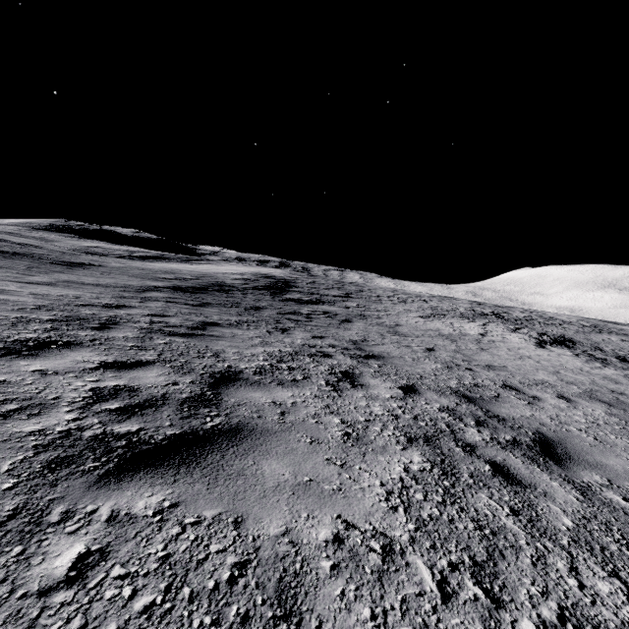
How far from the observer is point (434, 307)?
1065 inches

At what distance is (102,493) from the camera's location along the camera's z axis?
1654mm

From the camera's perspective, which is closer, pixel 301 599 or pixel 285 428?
pixel 301 599

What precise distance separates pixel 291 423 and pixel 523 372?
860 cm

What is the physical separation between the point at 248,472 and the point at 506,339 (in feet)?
61.0

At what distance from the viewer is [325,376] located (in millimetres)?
4984

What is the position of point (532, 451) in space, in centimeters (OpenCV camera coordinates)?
(247, 156, 357)

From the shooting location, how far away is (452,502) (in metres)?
2.24

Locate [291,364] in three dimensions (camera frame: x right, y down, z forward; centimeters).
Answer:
(-40, 85, 540)

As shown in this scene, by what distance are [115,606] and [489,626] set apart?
1.54m

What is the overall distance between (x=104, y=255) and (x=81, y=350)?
3449 centimetres

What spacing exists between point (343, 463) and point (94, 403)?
6.88 feet

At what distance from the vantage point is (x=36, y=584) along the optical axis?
3.80 feet

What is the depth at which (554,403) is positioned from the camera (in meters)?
6.18

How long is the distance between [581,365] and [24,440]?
1625cm

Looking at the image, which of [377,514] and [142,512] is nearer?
[142,512]

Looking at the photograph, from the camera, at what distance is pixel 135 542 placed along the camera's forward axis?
1.41m

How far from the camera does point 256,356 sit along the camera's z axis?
18.0ft

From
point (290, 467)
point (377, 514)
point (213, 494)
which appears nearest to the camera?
point (213, 494)

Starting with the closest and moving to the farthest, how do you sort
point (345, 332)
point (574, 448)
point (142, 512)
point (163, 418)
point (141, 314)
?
point (142, 512) < point (163, 418) < point (574, 448) < point (141, 314) < point (345, 332)

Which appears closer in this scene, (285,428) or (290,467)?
(290,467)

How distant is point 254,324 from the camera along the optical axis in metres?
9.15

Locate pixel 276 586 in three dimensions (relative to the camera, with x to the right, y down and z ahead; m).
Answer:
(-0.16, 1.17, 1.35)
